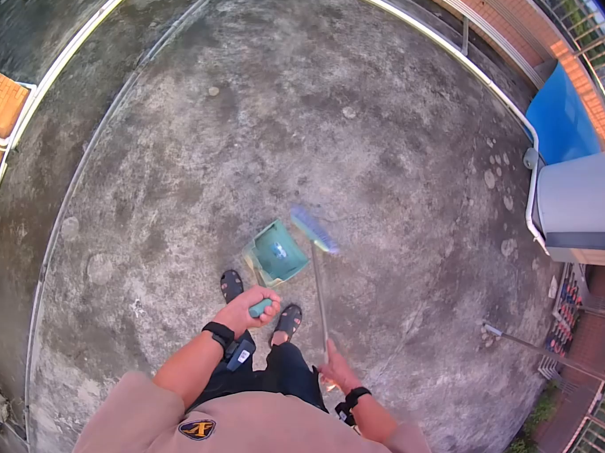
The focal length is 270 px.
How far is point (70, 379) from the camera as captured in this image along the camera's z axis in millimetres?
964

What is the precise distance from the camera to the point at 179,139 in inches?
46.23

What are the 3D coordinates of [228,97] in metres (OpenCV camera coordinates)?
(-0.345, -0.655, 1.216)

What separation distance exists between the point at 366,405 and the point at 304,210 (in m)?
0.900

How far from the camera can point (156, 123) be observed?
1.148 meters

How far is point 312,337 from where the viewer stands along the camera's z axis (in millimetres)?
1228

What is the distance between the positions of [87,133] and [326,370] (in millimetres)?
1681

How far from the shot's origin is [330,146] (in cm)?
128.1

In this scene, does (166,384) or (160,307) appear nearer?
(166,384)

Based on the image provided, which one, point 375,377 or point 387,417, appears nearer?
point 387,417

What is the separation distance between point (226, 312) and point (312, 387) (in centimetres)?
32.6

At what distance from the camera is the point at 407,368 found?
1.272 m

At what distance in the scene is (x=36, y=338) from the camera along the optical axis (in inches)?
36.50

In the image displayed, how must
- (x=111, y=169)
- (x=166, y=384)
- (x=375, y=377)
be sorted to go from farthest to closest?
1. (x=375, y=377)
2. (x=111, y=169)
3. (x=166, y=384)

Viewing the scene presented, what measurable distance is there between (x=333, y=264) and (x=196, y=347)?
0.922 m

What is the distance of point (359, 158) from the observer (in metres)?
1.292

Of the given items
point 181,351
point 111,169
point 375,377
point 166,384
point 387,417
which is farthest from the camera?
point 375,377

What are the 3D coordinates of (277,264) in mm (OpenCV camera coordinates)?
(-111, 171, 1203)

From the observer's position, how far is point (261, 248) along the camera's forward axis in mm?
1191

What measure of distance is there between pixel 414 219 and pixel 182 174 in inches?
45.95

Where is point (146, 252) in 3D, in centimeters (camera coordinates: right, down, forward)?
(-73.1, 11.7, 112.7)

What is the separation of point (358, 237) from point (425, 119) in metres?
0.803

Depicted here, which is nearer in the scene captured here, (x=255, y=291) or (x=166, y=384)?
(x=166, y=384)
